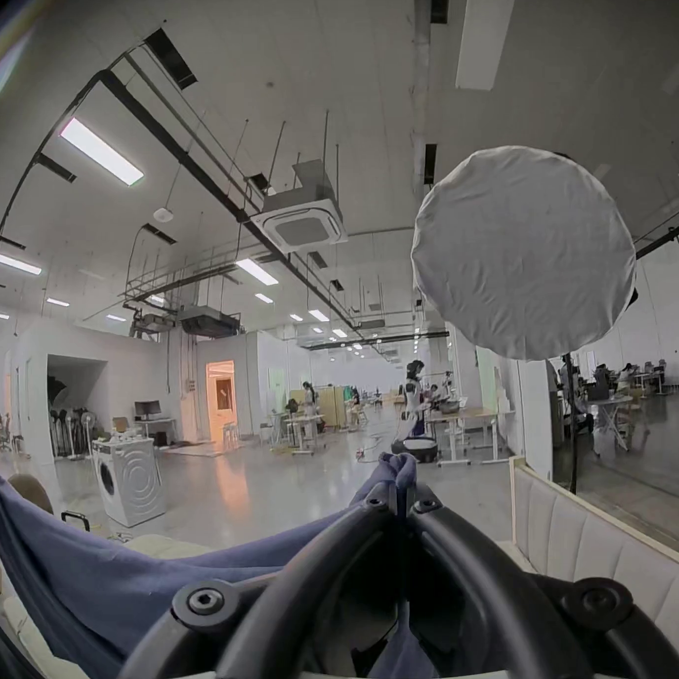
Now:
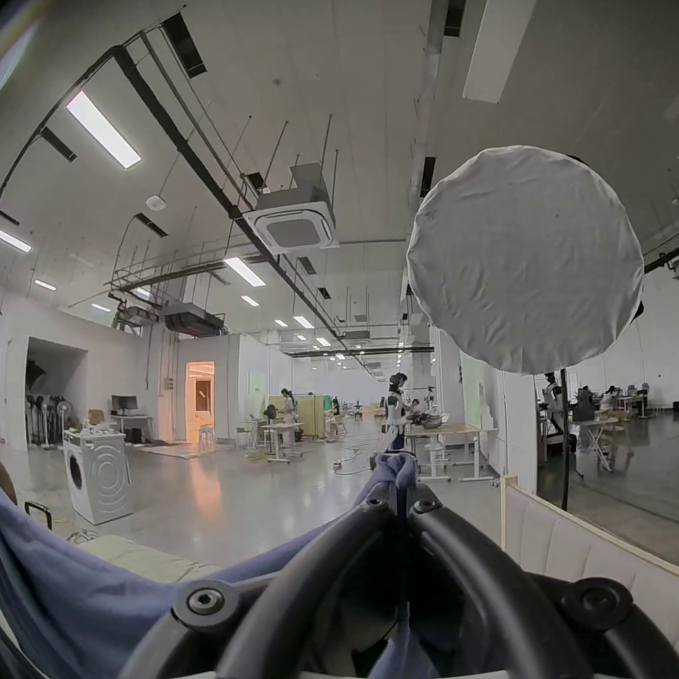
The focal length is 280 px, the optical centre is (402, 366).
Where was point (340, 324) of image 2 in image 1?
[355, 314]
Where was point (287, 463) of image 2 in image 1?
[311, 454]
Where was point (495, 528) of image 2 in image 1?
[508, 510]
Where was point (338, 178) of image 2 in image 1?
[341, 172]
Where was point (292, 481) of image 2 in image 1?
[316, 472]
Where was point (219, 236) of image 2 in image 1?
[228, 240]
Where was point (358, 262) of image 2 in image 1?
[368, 253]
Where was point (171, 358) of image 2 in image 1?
[190, 360]
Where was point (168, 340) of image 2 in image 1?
[186, 344]
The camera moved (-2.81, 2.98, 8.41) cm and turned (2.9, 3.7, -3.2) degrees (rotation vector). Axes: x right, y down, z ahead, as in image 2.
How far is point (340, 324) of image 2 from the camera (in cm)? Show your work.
Same point in image 1: (355, 314)
Lens distortion: small
Corrected for the turn = (355, 314) rotated by (-2.9, -3.7, 3.2) degrees = (339, 325)
Disparity in x = 339 - 340 = -1 px, too small to triangulate
Depth by eye: about 833.5 cm
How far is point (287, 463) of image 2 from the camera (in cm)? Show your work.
Same point in image 1: (311, 454)
Lens distortion: too large to triangulate
Depth by eye: about 494.4 cm
